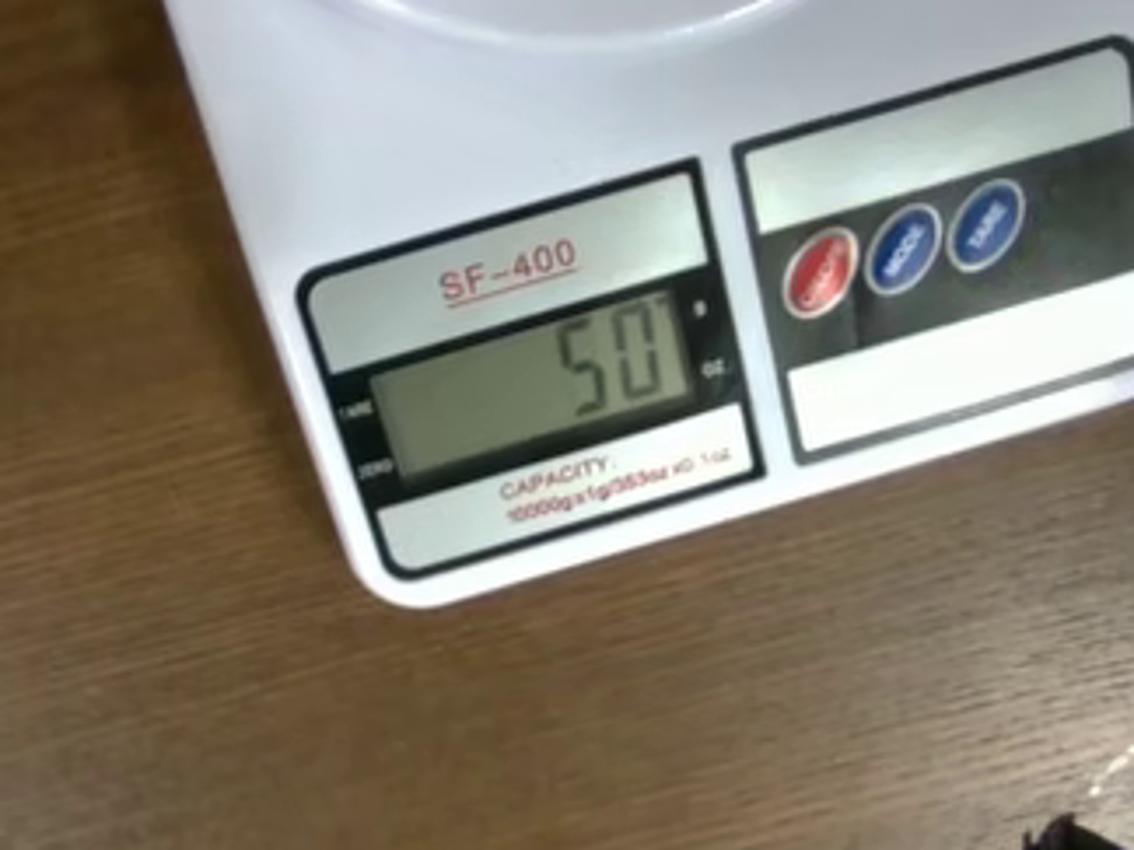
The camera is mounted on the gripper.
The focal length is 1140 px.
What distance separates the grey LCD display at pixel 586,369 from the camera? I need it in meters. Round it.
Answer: 0.19
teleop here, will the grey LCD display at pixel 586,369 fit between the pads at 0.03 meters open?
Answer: yep
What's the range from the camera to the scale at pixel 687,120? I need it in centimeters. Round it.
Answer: 18
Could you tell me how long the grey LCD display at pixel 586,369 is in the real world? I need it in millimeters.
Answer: 51
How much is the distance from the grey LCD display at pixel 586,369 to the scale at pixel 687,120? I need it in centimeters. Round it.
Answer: 4
